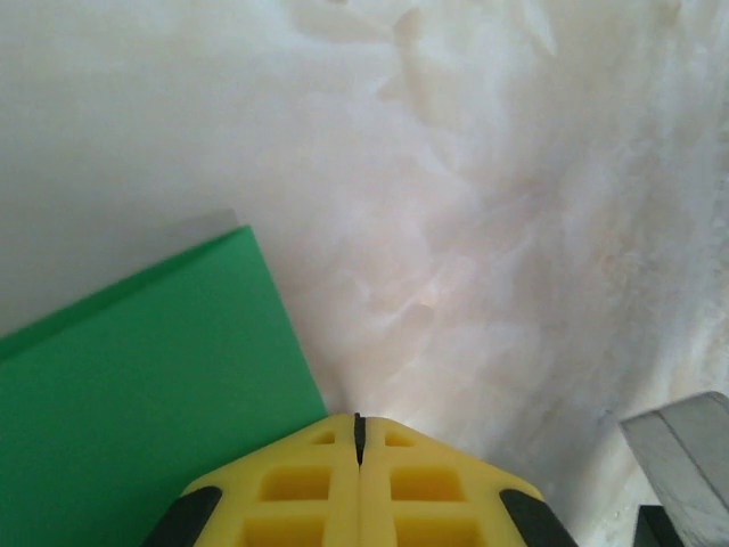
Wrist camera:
Looking at the sheet @ [137, 399] and the spot at [564, 158], the camera sits closer to the sheet @ [137, 399].
Looking at the spot at [409, 335] and the spot at [270, 165], the camera sits closer to the spot at [270, 165].
Looking at the spot at [181, 260] and the spot at [344, 316], the camera sits closer to the spot at [181, 260].
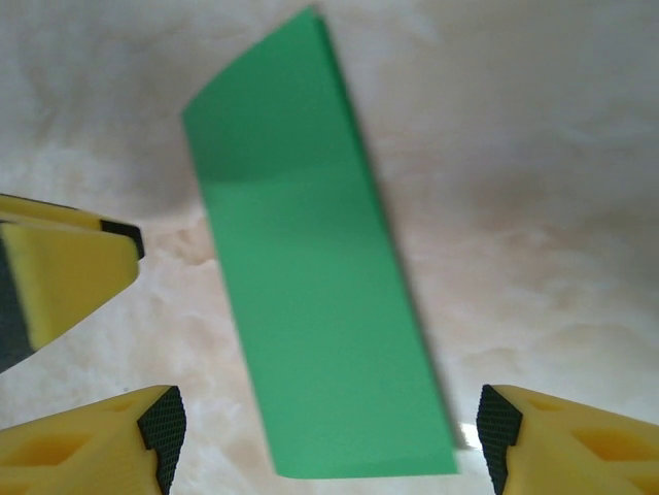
Looking at the paper @ [310, 299] and the spot at [431, 101], the camera sits closer to the spot at [431, 101].
Looking at the spot at [159, 393] and the spot at [269, 83], the camera sits closer to the spot at [159, 393].
Looking at the spot at [645, 132] and the spot at [148, 92], the camera sits closer to the spot at [645, 132].
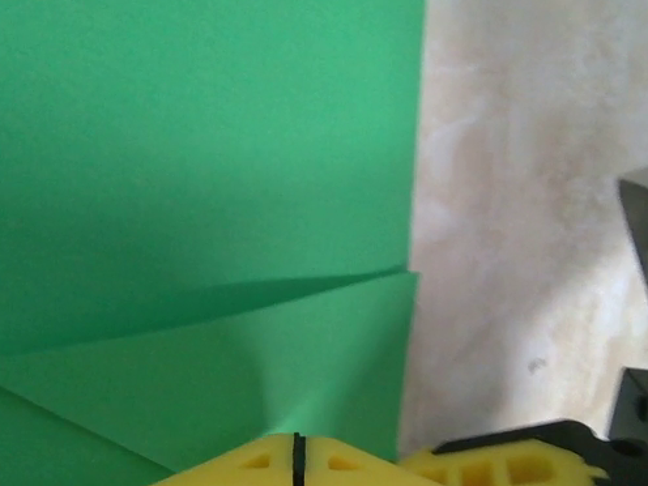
Looking at the paper @ [174, 154] and the spot at [480, 359], the camera sits closer to the paper @ [174, 154].
Looking at the spot at [241, 0] and the spot at [561, 307], the camera sits closer to the spot at [241, 0].
Looking at the spot at [493, 341] and the spot at [271, 188], the camera sits closer to the spot at [271, 188].
